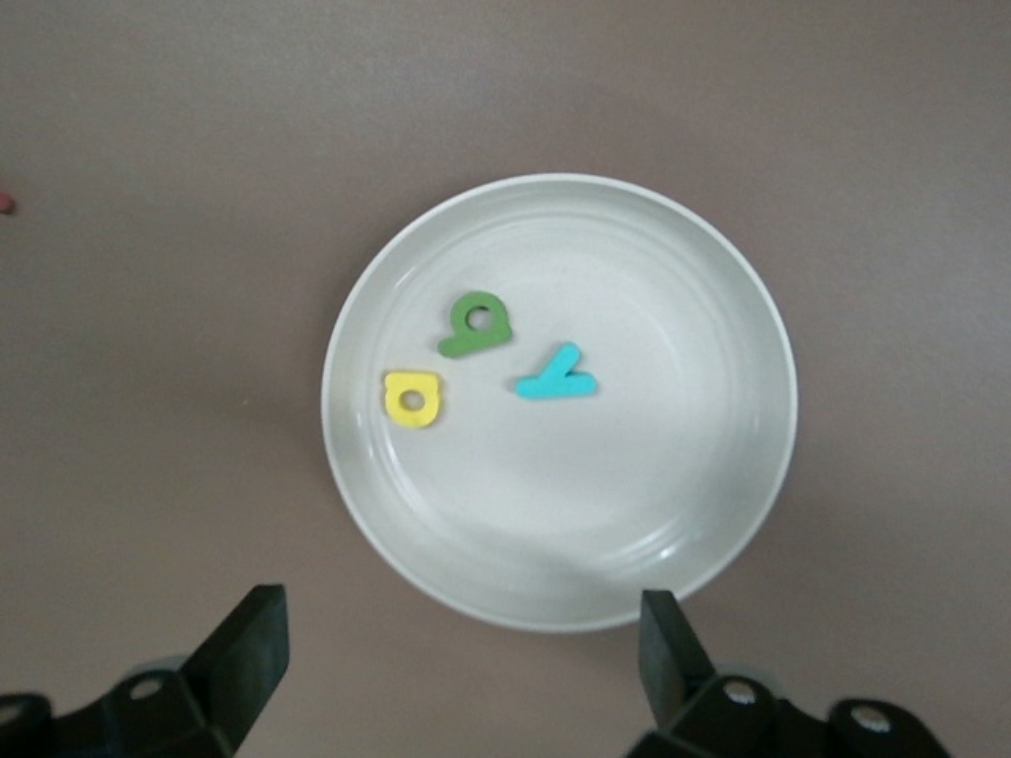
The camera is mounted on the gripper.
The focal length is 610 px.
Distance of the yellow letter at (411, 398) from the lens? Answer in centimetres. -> 27.6 centimetres
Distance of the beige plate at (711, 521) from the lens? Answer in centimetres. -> 27.3 centimetres
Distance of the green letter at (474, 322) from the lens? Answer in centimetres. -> 26.9 centimetres
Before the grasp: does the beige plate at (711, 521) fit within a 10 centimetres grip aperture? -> no
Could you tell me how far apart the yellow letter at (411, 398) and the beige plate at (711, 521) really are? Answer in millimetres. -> 145 millimetres
